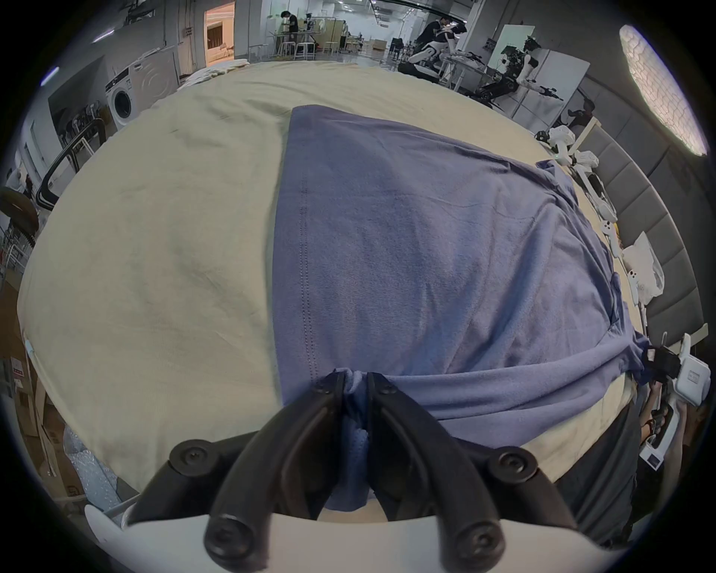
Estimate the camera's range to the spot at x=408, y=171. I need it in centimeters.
17.5
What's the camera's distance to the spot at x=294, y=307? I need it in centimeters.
14.2
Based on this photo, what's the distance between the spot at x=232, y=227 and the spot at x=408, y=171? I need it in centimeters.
15.8
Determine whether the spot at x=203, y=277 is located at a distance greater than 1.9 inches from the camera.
yes
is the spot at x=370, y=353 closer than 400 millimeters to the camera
yes
